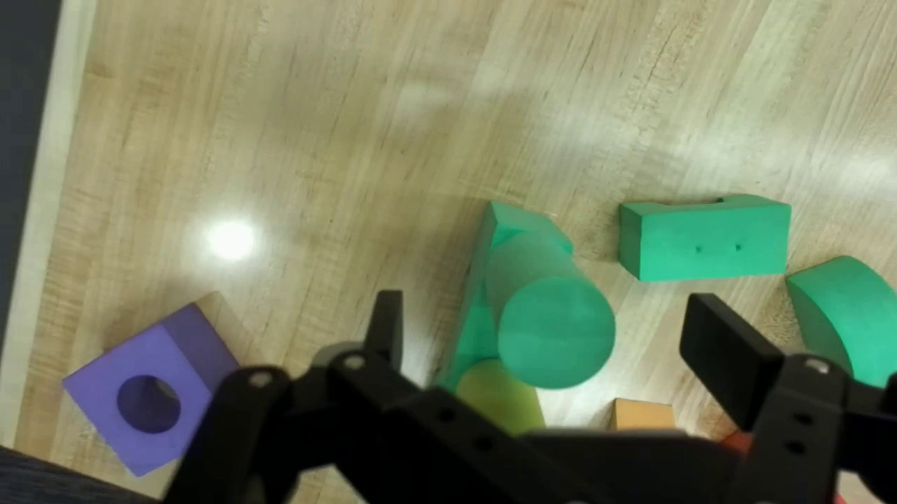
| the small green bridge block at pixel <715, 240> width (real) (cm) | 3.9 |
